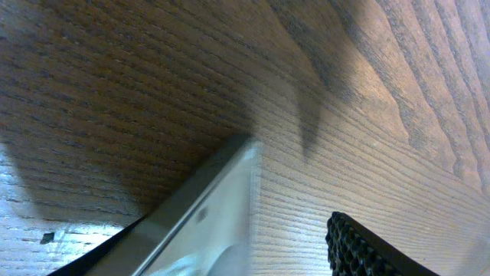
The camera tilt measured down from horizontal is 53°.
